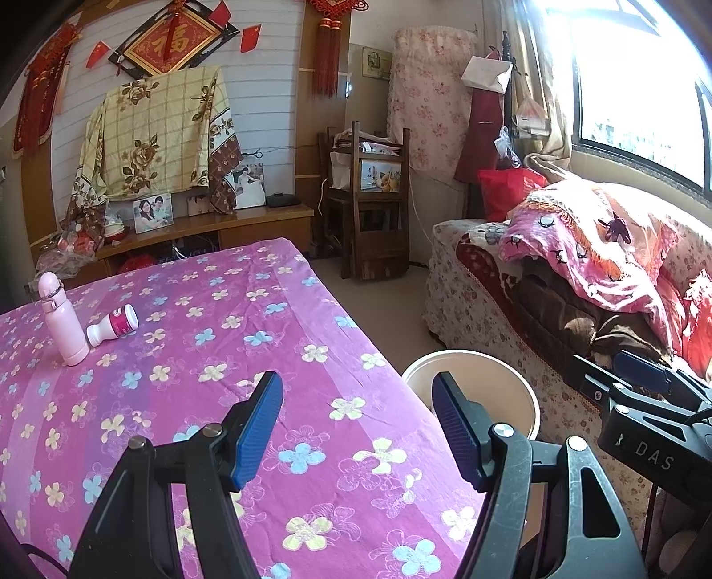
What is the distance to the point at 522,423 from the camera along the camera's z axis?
0.400 meters

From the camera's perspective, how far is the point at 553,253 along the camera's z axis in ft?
1.718

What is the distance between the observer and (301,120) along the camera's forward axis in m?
1.437

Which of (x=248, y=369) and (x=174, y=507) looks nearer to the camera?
(x=174, y=507)

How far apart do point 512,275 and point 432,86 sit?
1381 millimetres

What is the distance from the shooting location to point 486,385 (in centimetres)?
51.1

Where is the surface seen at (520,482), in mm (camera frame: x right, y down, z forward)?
(42, 45, 50)

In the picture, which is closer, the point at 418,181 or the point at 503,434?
the point at 503,434

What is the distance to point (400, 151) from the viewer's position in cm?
139.8

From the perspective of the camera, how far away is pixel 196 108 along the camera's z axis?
1.015 metres

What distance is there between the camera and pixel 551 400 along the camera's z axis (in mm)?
568

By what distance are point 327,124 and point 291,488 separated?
189.8 cm

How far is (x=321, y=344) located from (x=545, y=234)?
59.6 centimetres

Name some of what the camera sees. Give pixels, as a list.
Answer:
- pink flask (62, 325)

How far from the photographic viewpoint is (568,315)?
0.516m

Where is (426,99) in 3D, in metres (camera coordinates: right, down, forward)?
(0.436, -1.270, 1.287)

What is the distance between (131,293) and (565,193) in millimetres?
1254

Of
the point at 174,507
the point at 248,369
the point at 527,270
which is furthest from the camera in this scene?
the point at 527,270
